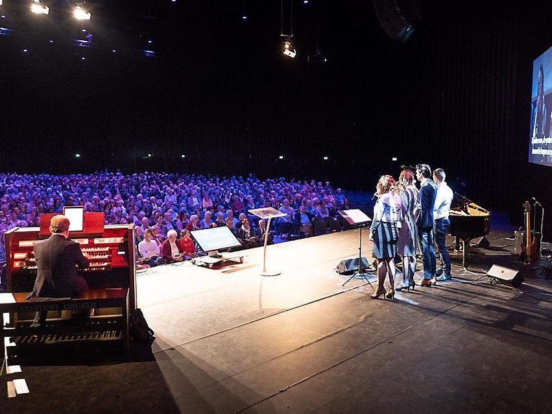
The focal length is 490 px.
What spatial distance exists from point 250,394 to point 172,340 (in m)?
1.20

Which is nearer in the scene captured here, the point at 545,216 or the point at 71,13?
the point at 71,13

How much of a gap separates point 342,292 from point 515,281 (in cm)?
211

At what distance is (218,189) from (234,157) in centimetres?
902

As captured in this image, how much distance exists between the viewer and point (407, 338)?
4.36m

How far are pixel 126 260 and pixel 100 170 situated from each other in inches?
848

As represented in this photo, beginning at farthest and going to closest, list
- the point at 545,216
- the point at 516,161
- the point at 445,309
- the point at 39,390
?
1. the point at 516,161
2. the point at 545,216
3. the point at 445,309
4. the point at 39,390

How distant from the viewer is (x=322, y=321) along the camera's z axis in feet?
15.7

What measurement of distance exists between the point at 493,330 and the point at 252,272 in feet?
10.5

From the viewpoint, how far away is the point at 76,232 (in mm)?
4355

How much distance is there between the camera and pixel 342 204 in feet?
39.6

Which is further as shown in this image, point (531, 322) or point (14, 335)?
point (531, 322)

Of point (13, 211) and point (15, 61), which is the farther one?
point (15, 61)

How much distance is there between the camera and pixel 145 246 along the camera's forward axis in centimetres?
725

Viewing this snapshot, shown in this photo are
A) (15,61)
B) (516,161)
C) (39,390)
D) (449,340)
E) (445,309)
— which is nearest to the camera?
(39,390)

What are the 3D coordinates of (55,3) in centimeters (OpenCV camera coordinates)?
(-360, -332, 787)

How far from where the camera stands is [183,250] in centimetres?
751

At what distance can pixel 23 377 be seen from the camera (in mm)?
3536

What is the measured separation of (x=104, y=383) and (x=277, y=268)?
3782mm

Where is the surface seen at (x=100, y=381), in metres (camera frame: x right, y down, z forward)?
(-1.27, 1.26, 3.51)

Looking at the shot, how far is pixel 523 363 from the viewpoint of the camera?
12.6 feet

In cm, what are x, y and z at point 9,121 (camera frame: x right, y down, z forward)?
(-1245, -398, 2245)

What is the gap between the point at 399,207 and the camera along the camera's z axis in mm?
5348
